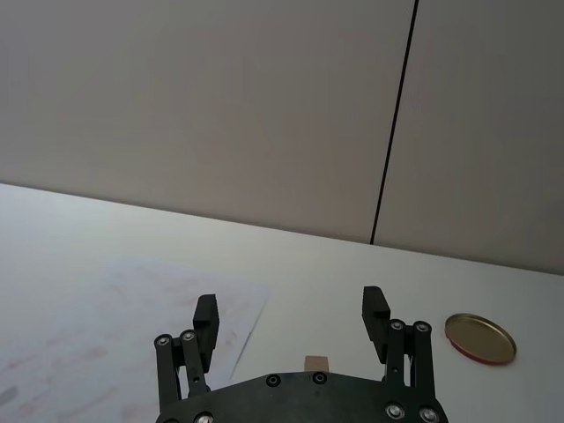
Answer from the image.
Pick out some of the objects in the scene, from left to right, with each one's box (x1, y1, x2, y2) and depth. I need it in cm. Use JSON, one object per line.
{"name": "white paper sheet", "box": [0, 260, 266, 423], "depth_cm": 30.3}
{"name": "brown wooden block", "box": [304, 356, 330, 372], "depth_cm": 26.8}
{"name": "gold jar lid", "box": [445, 314, 516, 365], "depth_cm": 35.0}

